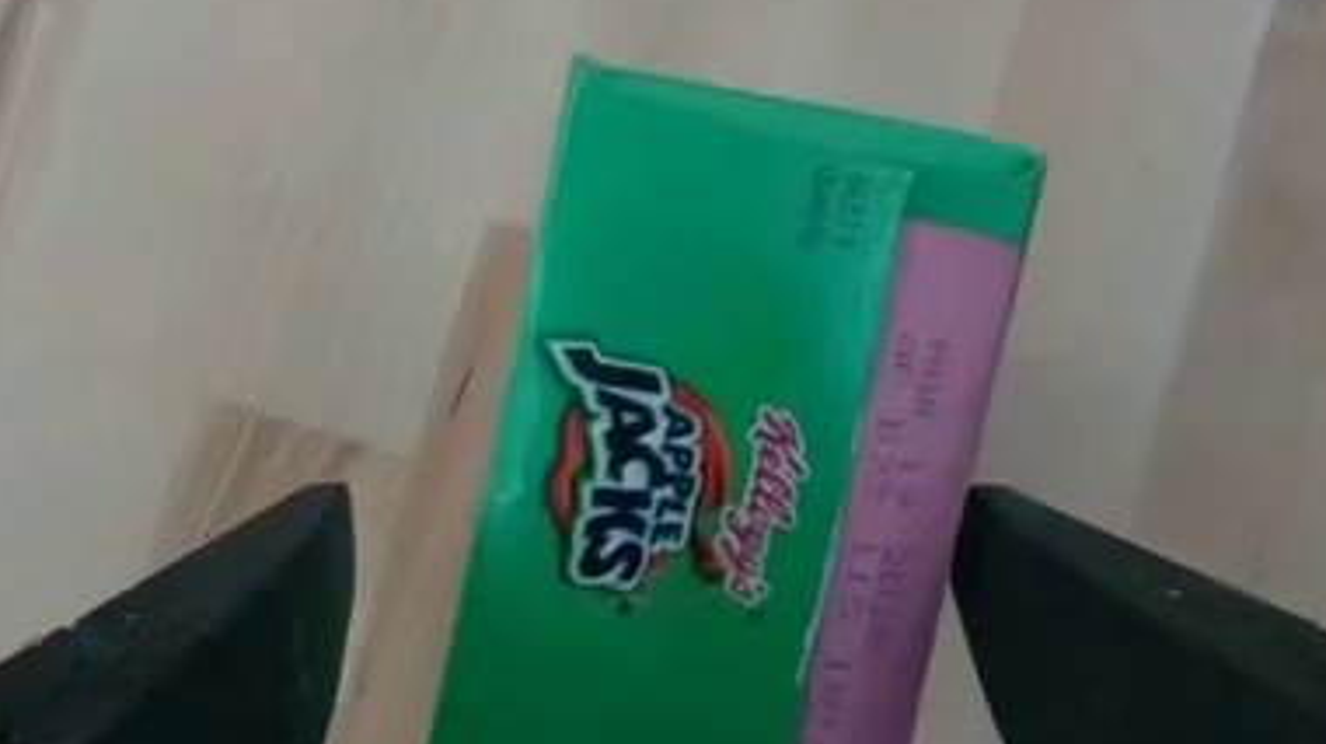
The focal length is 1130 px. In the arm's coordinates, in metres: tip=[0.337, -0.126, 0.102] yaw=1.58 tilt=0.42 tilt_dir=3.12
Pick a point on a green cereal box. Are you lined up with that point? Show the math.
Green cereal box: at (779, 239)
Spot straight below the gripper: (658, 532)
Error right in the picture ≈ 0.009 m
Error up in the picture ≈ 0.027 m
Picture right, in the arm's axes = (cos(yaw), sin(yaw)) = (cos(1.58), sin(1.58)) = (-0.009, 1.000)
Picture up, in the arm's axes = (-sin(yaw), cos(yaw)) = (-1.000, -0.009)
Move = error right × picture right + error up × picture up = 0.009 × (-0.009, 1.000) + 0.027 × (-1.000, -0.009) = (-0.027, 0.009) m
Goal = tip + move = (0.337, -0.126) + (-0.027, 0.009) = (0.310, -0.117) m
Distance to move = √((-0.027)² + 0.009²) = 0.028 m
Lined up (within 0.02 m)? 0.028 ≥ 0.02, so no
